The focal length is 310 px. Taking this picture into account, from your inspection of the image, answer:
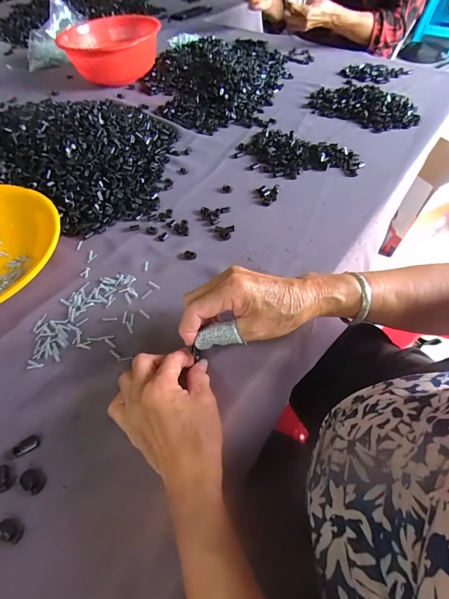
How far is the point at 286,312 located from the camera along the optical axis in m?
0.272

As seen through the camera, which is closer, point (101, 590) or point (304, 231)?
point (101, 590)

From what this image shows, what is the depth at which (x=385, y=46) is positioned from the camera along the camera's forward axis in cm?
87.5

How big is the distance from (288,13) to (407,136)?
480 mm

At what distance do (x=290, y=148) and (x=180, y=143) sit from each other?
0.677ft

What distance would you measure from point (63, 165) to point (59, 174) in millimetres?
15

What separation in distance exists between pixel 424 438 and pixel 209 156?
0.527m

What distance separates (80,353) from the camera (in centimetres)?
33.5

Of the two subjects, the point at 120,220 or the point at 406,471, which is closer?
the point at 406,471

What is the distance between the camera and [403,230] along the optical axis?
1.049 m

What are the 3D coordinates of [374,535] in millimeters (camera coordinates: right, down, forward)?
(119, 186, 242)

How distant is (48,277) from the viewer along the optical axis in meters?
0.399

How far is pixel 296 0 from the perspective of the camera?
76.5 cm

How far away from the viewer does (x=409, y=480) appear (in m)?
0.236

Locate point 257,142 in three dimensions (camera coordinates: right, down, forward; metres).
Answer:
(0.062, -0.292, 0.570)

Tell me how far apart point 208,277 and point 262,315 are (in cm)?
14.2

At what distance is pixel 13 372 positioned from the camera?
323 millimetres

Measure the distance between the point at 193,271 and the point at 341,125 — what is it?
0.478 meters

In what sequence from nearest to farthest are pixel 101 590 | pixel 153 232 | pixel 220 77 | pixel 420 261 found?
pixel 101 590 < pixel 153 232 < pixel 220 77 < pixel 420 261

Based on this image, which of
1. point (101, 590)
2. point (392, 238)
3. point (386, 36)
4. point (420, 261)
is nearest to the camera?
point (101, 590)

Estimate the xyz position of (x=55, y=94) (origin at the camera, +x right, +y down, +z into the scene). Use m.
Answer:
(-0.389, -0.472, 0.705)

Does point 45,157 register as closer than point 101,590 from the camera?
No

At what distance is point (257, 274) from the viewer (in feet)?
0.936
